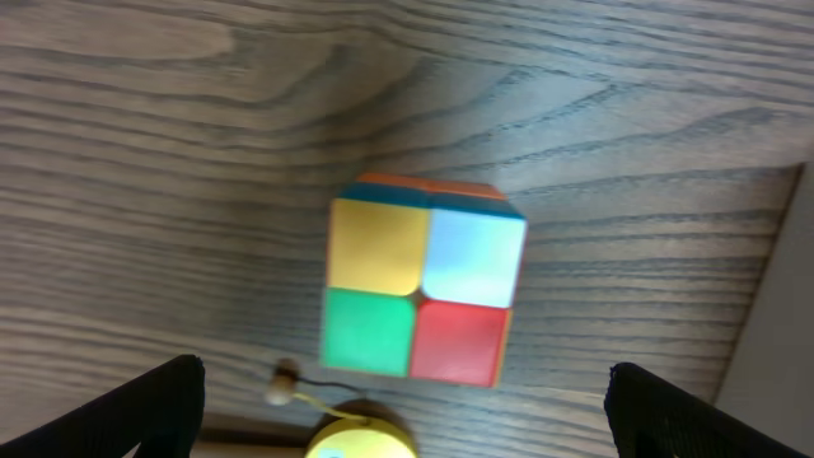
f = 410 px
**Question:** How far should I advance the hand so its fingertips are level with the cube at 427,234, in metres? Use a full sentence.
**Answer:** In the pointing direction, the distance still to close between the jaws and the cube at 427,234 is 0.024 metres.

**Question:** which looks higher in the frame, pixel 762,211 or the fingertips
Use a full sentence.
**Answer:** Pixel 762,211 is higher in the frame.

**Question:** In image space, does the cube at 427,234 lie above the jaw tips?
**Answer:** Yes.

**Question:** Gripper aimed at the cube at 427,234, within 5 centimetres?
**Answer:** Yes

